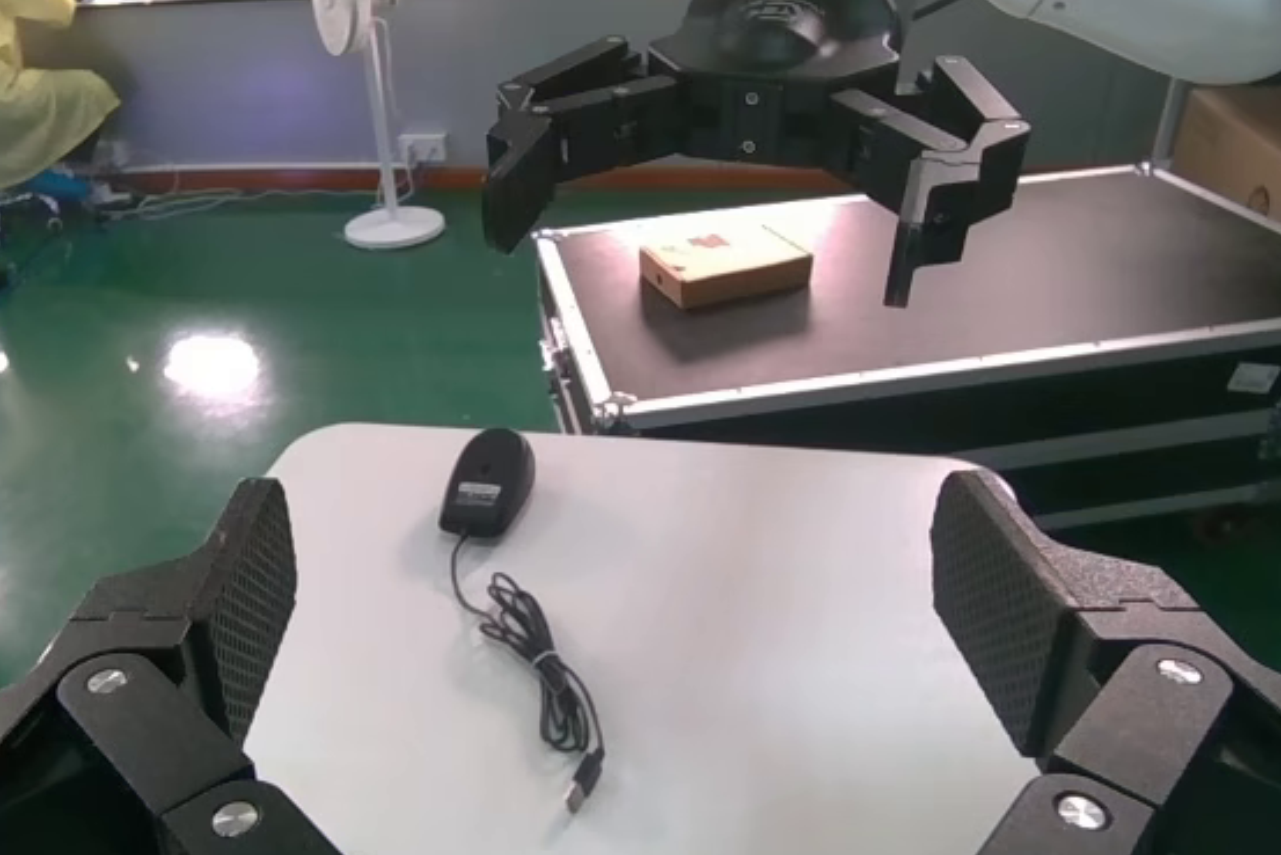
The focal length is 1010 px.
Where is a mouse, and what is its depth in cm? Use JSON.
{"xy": [492, 476], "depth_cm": 77.7}
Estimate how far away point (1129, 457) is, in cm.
157.6
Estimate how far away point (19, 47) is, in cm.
336.7
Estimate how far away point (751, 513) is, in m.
0.742
